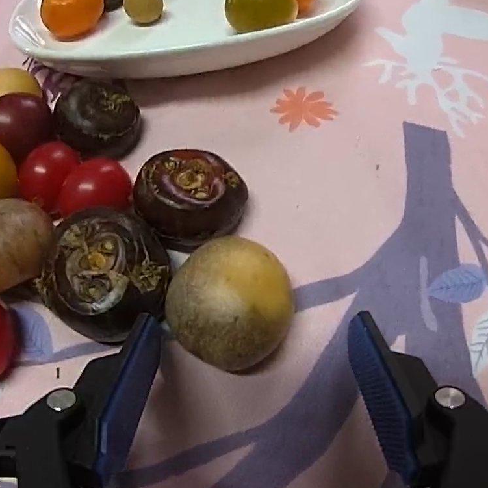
- the dull tan round fruit @ (230, 298) width across: 0.037 meters
- the dull tan round fruit @ (230, 298) distance to camera: 0.111 meters
- distance between the dull tan round fruit @ (230, 298) and the white oval plate @ (165, 54): 0.118 meters
- the white oval plate depth from viewpoint: 0.169 meters
